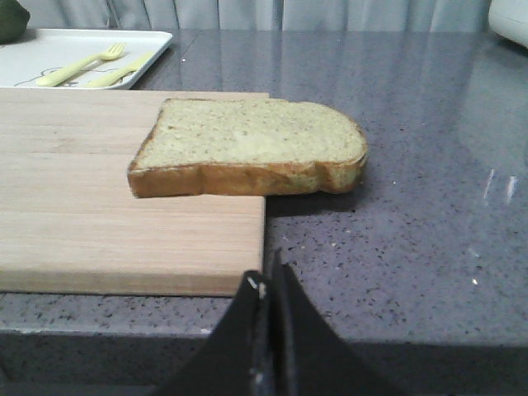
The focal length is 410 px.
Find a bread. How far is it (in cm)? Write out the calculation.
Position in the image: (252, 144)
Edge pixels: (141, 148), (367, 145)
Size in the image = sqrt((367 - 141)^2 + (148 - 145)^2) = 226 px
Real size ≈ 14.0 cm
Depth = focal length * real size / size in the image = 410 * 14.0 / 226 = 25.4 cm
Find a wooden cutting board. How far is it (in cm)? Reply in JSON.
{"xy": [100, 207], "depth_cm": 22.4}
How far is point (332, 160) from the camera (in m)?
0.237
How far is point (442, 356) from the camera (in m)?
0.173
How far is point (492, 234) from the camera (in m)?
0.232
